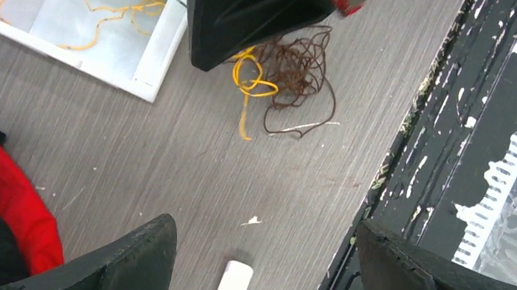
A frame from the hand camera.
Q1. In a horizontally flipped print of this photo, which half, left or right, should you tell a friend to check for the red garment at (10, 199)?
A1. Right.

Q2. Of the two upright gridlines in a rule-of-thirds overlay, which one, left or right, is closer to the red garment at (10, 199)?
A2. Left.

